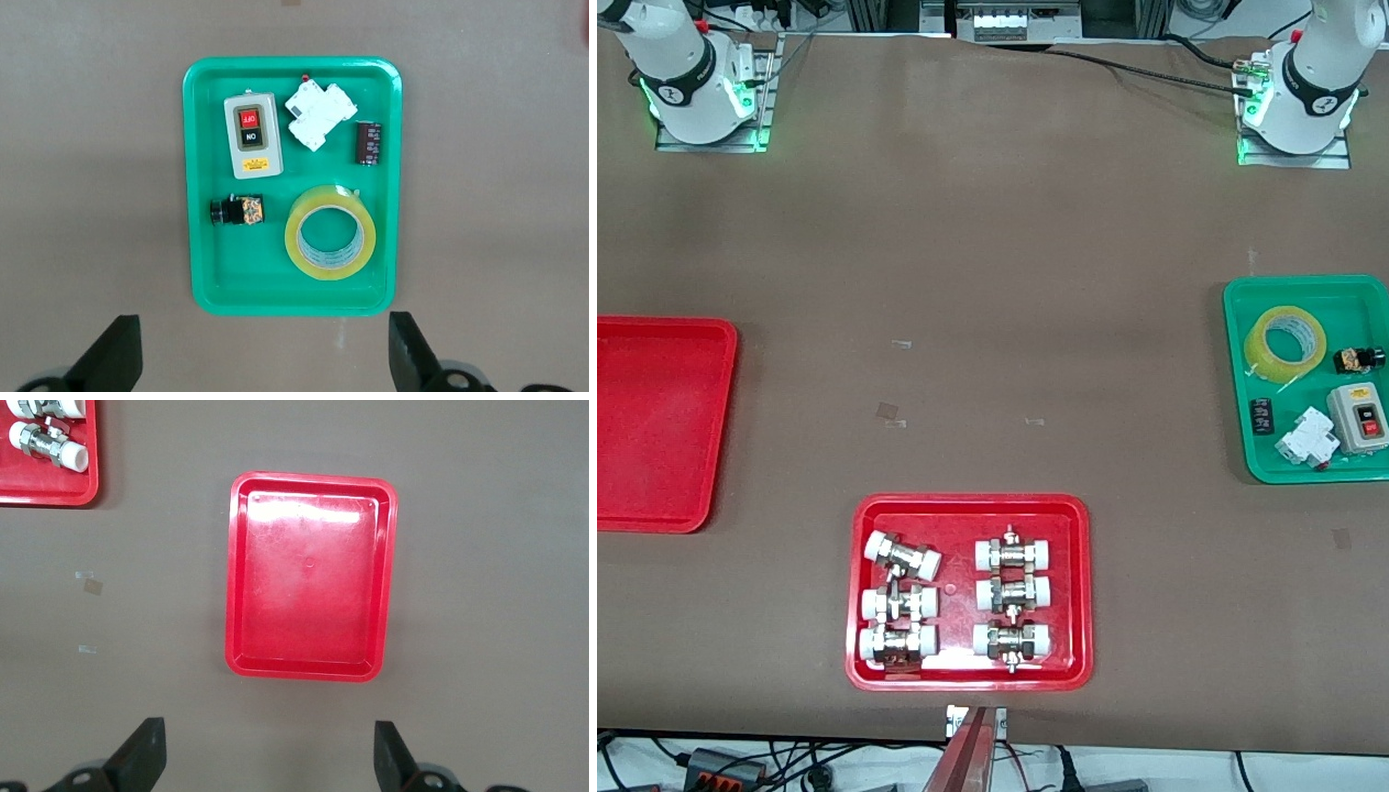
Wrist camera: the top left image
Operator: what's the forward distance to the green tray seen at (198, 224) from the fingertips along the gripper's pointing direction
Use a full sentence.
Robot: For the fingertips to be even with the green tray seen at (198, 224), the arm must advance 14 inches.
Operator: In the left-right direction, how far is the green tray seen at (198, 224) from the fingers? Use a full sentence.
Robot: Measured sideways from the fingers, the position of the green tray seen at (198, 224) is 4 inches left.
